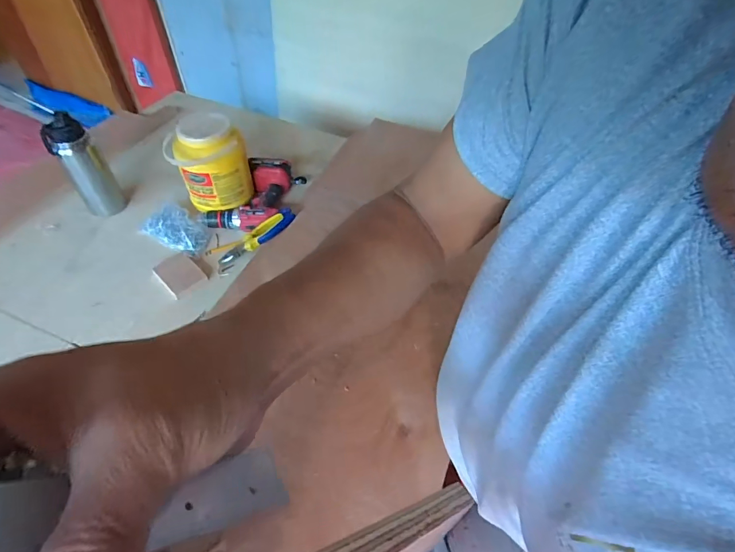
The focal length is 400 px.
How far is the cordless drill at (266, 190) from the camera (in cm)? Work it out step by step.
Opposite edges: (284, 160), (223, 229)
Actual size ≈ 24.1 cm
Apparent size = √((284 − 223)² + (229 − 160)²) = 92 px
Depth = focal length × actual size / apparent size = 400 × 24.1 / 92 = 104.8 cm
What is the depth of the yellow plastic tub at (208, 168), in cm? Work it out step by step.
Opposite edges: (184, 115), (239, 206)
Actual size ≈ 25.4 cm
Apparent size = √((239 − 184)² + (206 − 115)²) = 106 px
Depth = focal length × actual size / apparent size = 400 × 25.4 / 106 = 95.8 cm
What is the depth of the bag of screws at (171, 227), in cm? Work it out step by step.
Opposite edges: (150, 215), (206, 248)
Actual size ≈ 15.8 cm
Apparent size = √((206 − 150)² + (248 − 215)²) = 65 px
Depth = focal length × actual size / apparent size = 400 × 15.8 / 65 = 97.2 cm
